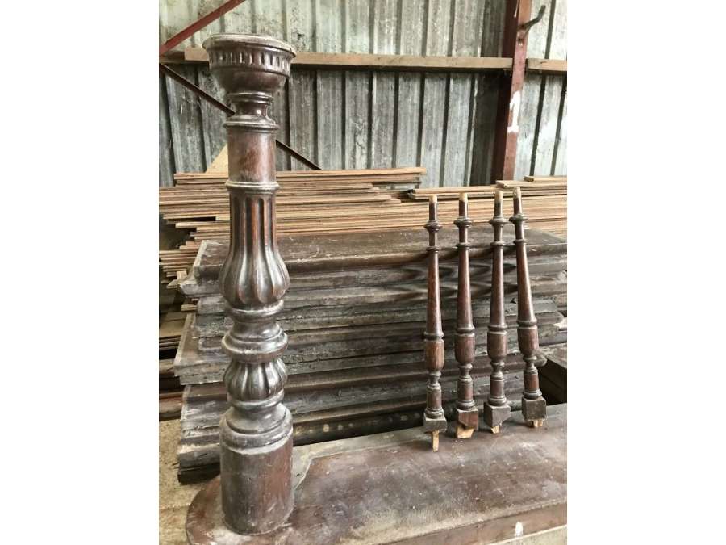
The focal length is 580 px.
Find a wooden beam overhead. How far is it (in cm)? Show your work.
Pixel: (398, 63)
Opposite edges: (165, 56), (565, 66)
Size in pixels = √((565 − 165)² + (66 − 56)²) = 400 px
Physical size ≈ 276.2 cm
Depth = focal length × physical size ÷ size in pixels = 580 × 276.2 ÷ 400 = 400.5 cm
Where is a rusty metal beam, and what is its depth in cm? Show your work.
Pixel: (230, 111)
Opposite edges: (159, 64), (320, 169)
Size in pixels = √((320 − 159)² + (169 − 64)²) = 192 px
Physical size ≈ 124.4 cm
Depth = focal length × physical size ÷ size in pixels = 580 × 124.4 ÷ 192 = 375.8 cm
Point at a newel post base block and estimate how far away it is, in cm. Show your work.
Pixel: (258, 484)
Opposite edges: (250, 534), (287, 411)
Size in pixels = √((287 − 250)² + (534 − 411)²) = 128 px
Physical size ≈ 30.5 cm
Depth = focal length × physical size ÷ size in pixels = 580 × 30.5 ÷ 128 = 138.2 cm
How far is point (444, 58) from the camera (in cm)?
409.4
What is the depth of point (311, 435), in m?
1.762
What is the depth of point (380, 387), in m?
1.813
